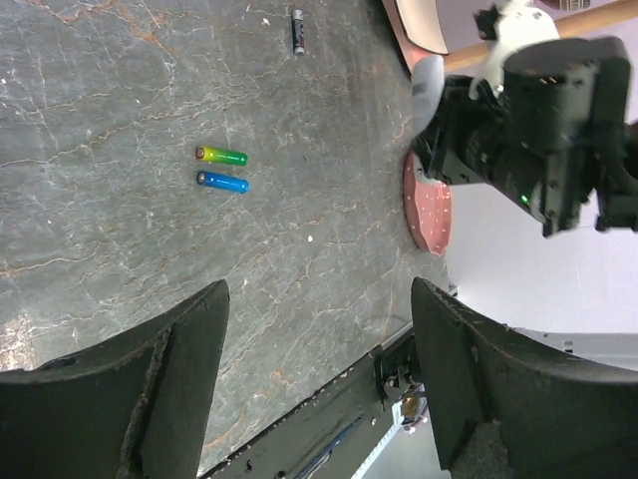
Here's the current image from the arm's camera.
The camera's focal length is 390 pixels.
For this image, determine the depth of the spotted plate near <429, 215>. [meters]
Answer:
0.676
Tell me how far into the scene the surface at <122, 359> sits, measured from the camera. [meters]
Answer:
0.075
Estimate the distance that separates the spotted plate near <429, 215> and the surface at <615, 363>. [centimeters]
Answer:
34.9
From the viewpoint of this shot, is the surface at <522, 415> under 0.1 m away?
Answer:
yes
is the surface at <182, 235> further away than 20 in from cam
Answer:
no
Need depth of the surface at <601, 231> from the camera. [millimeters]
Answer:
270
